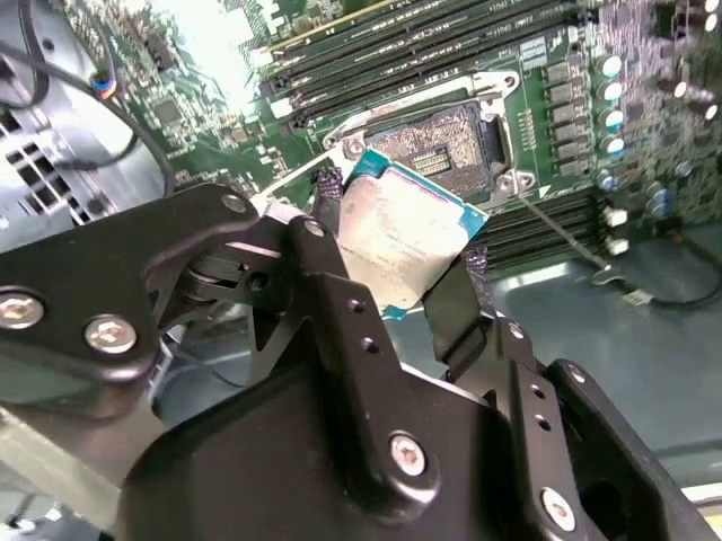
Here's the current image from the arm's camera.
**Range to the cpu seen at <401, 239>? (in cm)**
The distance from the camera to the cpu seen at <401, 239> comes out to 14.4 centimetres.

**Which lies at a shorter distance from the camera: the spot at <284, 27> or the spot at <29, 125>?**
Of the spot at <29, 125> and the spot at <284, 27>, the one nearer the lens is the spot at <284, 27>.

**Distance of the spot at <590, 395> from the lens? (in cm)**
The distance between the lens and the spot at <590, 395> is 10.5 centimetres.

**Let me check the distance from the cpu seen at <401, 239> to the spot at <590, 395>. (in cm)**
The 3D distance between the cpu seen at <401, 239> and the spot at <590, 395> comes to 6.9 centimetres.

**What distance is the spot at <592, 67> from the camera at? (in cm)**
The image puts the spot at <592, 67> at a depth of 21.3 centimetres.

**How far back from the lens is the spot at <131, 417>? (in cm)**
The spot at <131, 417> sits 6.3 centimetres from the camera.

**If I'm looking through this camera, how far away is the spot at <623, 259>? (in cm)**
The spot at <623, 259> appears at a camera distance of 26.4 centimetres.

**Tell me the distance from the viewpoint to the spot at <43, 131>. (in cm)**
The spot at <43, 131> is at a depth of 25.3 centimetres.

